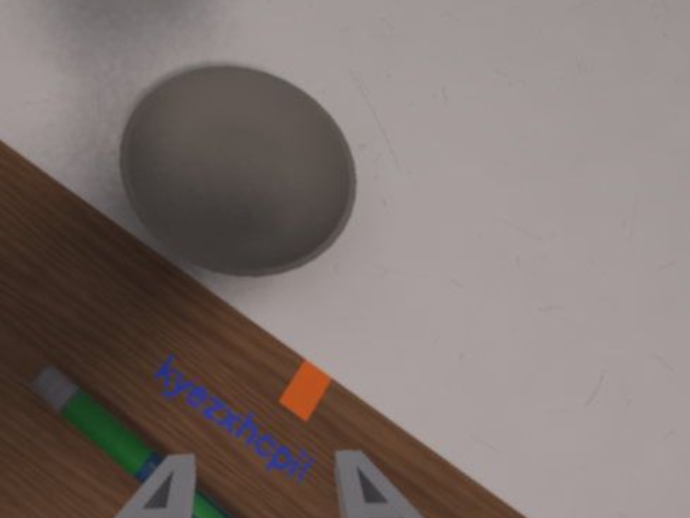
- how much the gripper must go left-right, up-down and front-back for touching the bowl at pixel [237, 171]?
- left 9 mm, up 1 mm, forward 173 mm
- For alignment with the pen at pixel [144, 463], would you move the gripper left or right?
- left
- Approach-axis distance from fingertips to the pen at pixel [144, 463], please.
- 80 mm
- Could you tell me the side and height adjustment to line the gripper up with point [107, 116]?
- left 64 mm, up 22 mm
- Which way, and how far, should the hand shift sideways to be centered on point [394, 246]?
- right 59 mm
